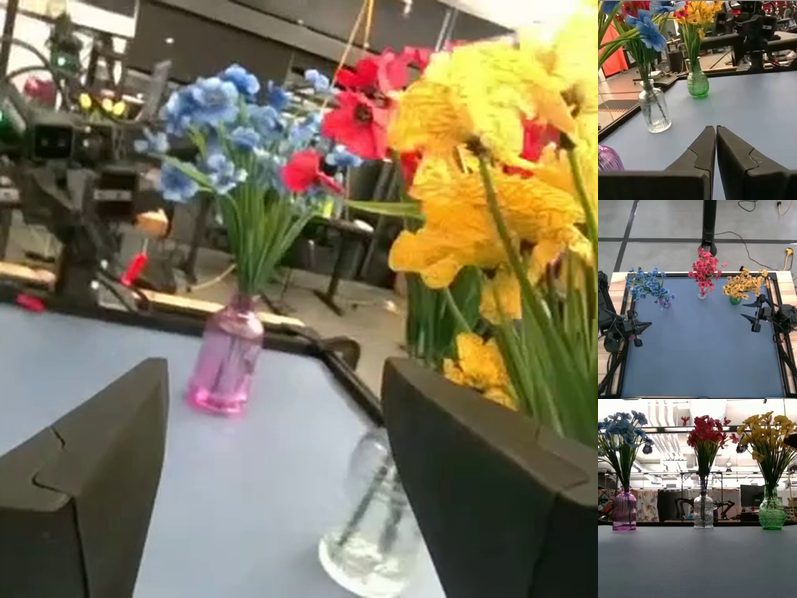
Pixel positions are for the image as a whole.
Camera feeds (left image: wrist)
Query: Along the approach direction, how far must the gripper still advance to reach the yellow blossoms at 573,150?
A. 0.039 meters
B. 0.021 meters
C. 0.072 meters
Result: A. 0.039 meters
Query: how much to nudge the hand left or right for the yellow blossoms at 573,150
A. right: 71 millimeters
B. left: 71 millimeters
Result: A. right: 71 millimeters
